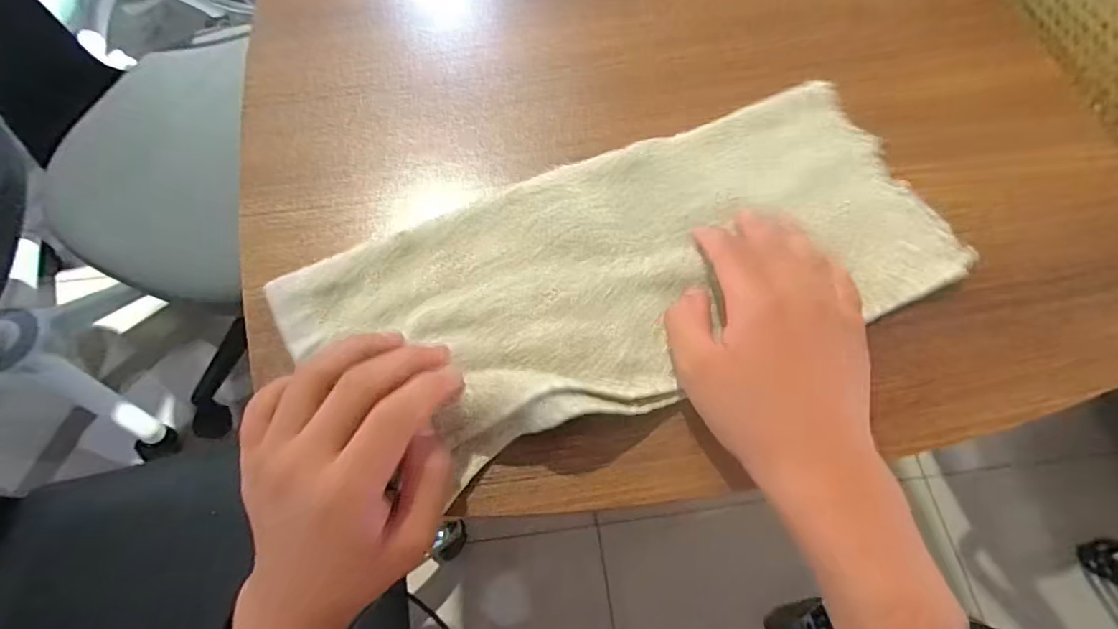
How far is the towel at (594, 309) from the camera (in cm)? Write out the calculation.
Endpoints: (290, 358), (863, 130)
Real size ≈ 35.0 cm
Size in the image = √((863 - 290)² + (358 - 130)²) = 617 px
Focal length ≈ 560 px
Distance = focal length × real size / size in the image = 560 × 35.0 / 617 = 31.8 cm
